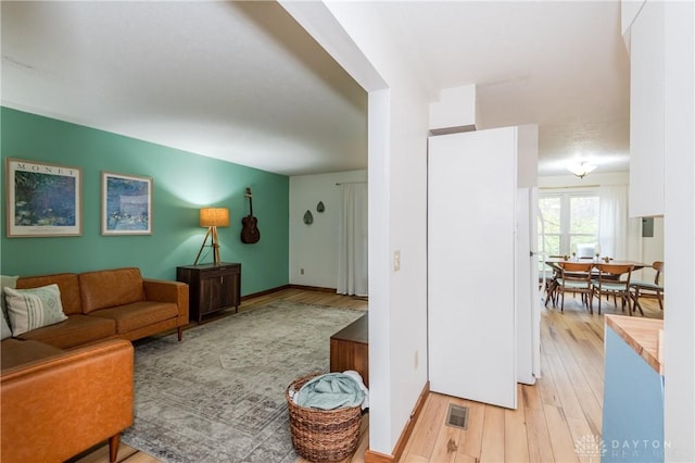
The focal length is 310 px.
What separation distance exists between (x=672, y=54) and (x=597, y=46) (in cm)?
152

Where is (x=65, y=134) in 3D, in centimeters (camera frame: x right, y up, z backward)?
(-288, 99, -321)

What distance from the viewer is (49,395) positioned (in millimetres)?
1361

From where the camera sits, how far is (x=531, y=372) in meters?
2.50

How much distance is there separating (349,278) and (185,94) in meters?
4.12

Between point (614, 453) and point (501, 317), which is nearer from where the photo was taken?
point (614, 453)

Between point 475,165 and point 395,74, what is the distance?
926 millimetres

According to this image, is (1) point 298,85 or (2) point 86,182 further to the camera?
(2) point 86,182

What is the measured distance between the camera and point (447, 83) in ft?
7.68

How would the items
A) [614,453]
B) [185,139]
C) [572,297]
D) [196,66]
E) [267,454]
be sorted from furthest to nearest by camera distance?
[572,297] → [185,139] → [196,66] → [267,454] → [614,453]

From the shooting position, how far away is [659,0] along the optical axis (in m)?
1.04

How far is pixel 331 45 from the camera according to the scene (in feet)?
4.11

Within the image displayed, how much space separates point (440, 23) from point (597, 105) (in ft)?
7.10

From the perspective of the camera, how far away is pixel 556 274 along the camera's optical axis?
517 centimetres

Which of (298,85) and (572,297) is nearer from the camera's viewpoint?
(298,85)

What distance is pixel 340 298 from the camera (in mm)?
5727

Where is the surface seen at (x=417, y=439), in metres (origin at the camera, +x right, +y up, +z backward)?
(0.41, -1.23, -1.86)

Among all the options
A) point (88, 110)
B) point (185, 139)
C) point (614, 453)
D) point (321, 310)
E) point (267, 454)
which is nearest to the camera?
point (614, 453)

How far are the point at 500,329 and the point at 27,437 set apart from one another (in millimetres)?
2553

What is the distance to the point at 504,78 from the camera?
2.30 metres

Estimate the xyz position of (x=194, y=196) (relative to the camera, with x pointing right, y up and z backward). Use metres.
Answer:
(-2.21, 0.51, -4.55)

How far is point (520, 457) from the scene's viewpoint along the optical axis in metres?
1.70

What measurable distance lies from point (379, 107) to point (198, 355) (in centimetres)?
286
